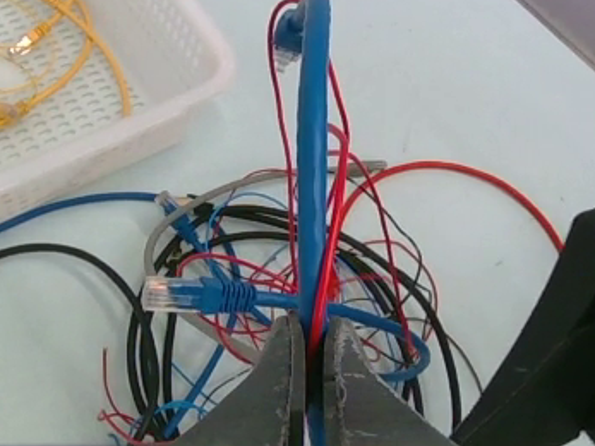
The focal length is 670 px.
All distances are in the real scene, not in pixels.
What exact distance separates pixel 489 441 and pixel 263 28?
521mm

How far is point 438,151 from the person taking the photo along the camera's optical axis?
0.626 meters

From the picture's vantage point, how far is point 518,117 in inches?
26.16

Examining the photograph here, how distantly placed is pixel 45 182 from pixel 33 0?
0.234 meters

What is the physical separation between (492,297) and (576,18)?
0.415 metres

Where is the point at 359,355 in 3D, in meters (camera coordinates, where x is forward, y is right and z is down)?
(0.118, 0.011, 0.024)

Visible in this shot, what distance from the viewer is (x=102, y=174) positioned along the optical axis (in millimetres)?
538

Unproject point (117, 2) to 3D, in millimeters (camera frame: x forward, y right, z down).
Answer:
(596, -156, -191)

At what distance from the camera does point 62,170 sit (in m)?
0.479

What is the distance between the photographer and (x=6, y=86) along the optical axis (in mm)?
575

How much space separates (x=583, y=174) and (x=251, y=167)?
32.3 centimetres

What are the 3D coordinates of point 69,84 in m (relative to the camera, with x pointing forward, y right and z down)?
(0.586, -0.195, -0.118)

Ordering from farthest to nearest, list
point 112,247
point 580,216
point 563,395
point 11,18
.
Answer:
1. point 11,18
2. point 112,247
3. point 563,395
4. point 580,216

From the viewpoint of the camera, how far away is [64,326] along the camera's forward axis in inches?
19.18

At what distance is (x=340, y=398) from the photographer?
0.314 ft

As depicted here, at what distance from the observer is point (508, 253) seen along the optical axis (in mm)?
581

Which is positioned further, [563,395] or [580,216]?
[563,395]

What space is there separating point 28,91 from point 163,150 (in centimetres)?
12.3

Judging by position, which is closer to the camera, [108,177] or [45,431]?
[45,431]

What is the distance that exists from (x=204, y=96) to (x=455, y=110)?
280 millimetres

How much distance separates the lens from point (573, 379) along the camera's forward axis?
228mm

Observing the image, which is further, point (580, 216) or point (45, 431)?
point (45, 431)

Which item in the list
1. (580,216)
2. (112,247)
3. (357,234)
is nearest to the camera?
(580,216)
